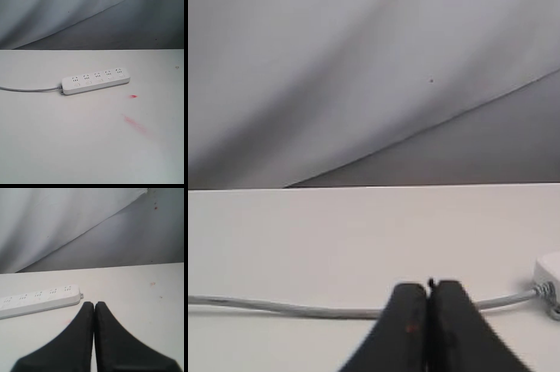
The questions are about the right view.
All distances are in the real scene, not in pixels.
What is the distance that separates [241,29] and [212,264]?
0.487 metres

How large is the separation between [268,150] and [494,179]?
415 mm

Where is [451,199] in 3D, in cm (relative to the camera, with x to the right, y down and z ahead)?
(9.5, 1.6, 71.5)

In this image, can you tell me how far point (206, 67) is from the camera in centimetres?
94.7

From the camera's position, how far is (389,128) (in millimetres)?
1024

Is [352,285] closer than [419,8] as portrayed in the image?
Yes

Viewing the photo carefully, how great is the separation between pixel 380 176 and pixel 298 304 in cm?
57.3

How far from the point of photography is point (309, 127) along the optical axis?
1.003 meters

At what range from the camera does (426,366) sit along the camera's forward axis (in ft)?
0.308

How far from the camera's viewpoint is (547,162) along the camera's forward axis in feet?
3.609

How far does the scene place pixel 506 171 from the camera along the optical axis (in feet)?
3.589

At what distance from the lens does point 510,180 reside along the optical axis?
1.102 metres

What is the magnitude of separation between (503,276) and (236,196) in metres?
0.345

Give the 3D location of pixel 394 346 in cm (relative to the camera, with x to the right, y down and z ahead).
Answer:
(0.3, 2.4, 8.8)

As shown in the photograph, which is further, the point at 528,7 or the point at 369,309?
the point at 528,7

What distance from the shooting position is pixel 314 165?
3.378ft

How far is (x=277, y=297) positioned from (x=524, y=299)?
21.1 centimetres

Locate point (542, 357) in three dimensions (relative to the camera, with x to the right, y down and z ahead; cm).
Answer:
(12.6, 12.8, 43.2)

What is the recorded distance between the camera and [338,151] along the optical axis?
3.365 feet

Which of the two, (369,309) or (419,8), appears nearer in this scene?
(369,309)

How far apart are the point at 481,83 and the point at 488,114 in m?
0.059
